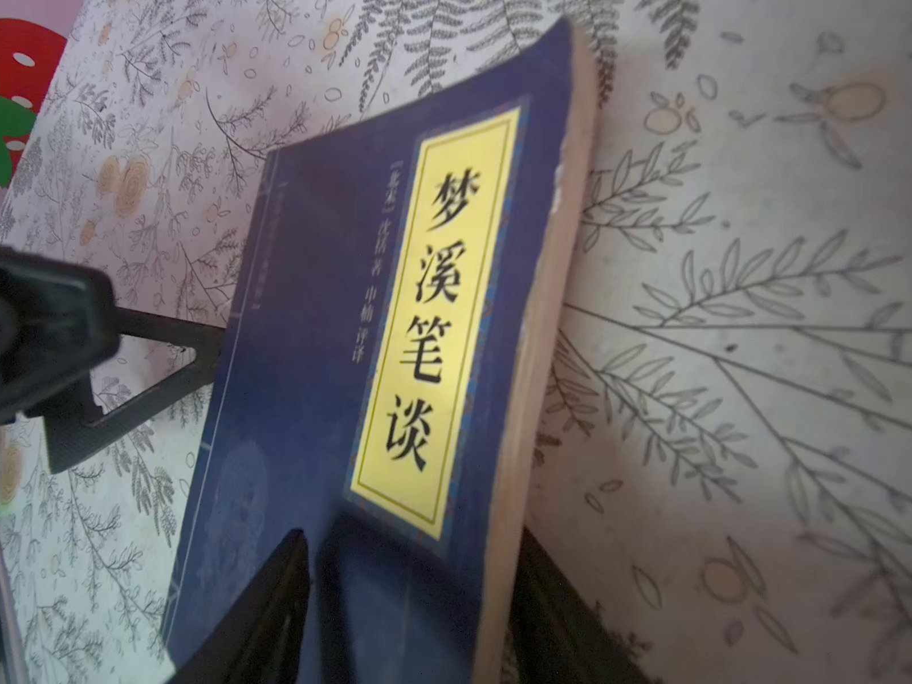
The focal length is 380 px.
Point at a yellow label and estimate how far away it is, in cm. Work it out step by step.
Pixel: (403, 468)
Endpoints: (394, 514), (469, 125)
Apparent size = √((469 - 394)² + (514 - 125)²) = 396 px
Real size ≈ 9.3 cm
Distance from the camera = focal length · real size / apparent size = 380 · 9.3 / 396 = 8.9 cm
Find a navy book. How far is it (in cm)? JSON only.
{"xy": [369, 443], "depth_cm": 9.9}
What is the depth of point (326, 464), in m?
0.108
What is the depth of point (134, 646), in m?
0.166
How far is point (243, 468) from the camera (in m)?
0.135
